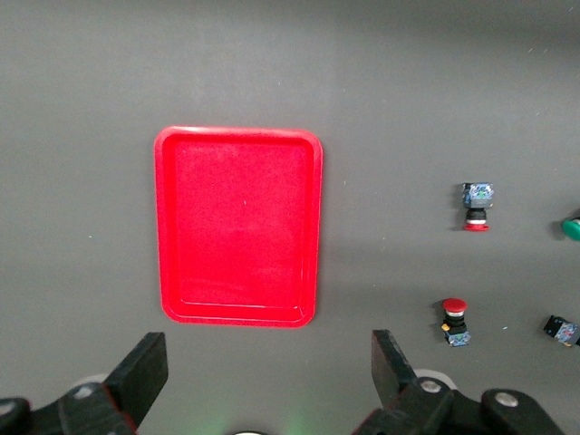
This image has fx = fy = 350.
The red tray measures 27 cm across.
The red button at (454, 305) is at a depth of 60 cm.
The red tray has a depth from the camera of 59 cm.
